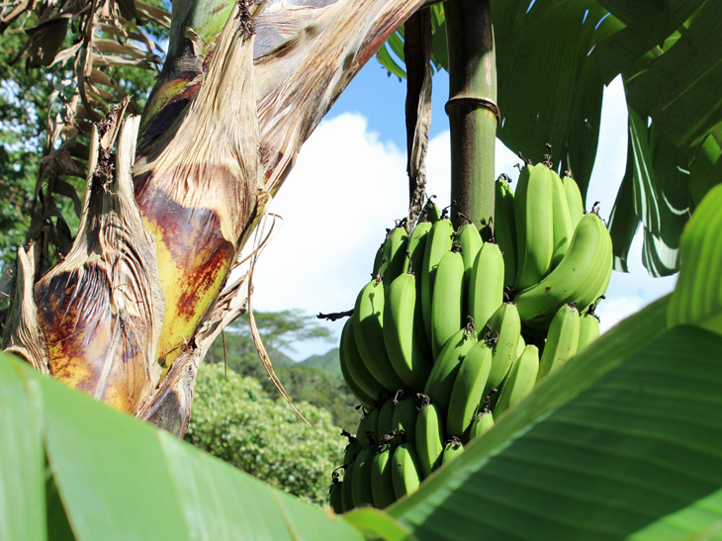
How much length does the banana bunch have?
about 50.0 centimeters
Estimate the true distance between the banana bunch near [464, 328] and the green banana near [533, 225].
about 18.7 centimeters
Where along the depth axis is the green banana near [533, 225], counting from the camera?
about 116.3 centimeters
